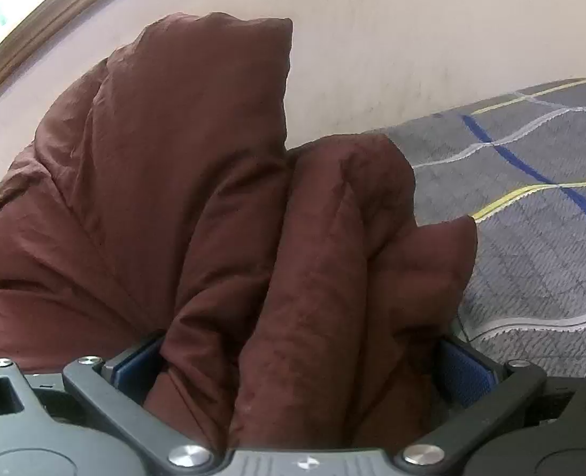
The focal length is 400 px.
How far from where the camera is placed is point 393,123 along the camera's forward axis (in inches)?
20.48

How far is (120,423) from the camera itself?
0.065 meters

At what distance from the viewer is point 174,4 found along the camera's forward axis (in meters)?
0.489

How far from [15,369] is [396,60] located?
52.6cm

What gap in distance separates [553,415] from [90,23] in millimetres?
699

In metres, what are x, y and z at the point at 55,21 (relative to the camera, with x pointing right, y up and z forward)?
(-0.388, 0.350, 0.492)

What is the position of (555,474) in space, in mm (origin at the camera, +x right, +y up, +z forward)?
(39, -36, 43)

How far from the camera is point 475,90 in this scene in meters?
0.482

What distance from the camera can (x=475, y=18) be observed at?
17.19 inches

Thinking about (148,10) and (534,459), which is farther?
(148,10)

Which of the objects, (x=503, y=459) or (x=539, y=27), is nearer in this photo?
(x=503, y=459)

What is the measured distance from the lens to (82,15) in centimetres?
50.6

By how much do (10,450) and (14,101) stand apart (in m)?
0.766

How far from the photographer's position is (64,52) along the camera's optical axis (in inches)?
20.91

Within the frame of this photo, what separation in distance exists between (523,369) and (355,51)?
0.492 meters

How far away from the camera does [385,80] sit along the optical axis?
1.629 feet

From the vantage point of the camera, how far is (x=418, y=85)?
1.615 ft

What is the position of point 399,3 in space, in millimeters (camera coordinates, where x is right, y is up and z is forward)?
(135, 311, 447)

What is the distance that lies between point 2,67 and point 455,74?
0.751 m

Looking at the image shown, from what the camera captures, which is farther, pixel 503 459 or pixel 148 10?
pixel 148 10
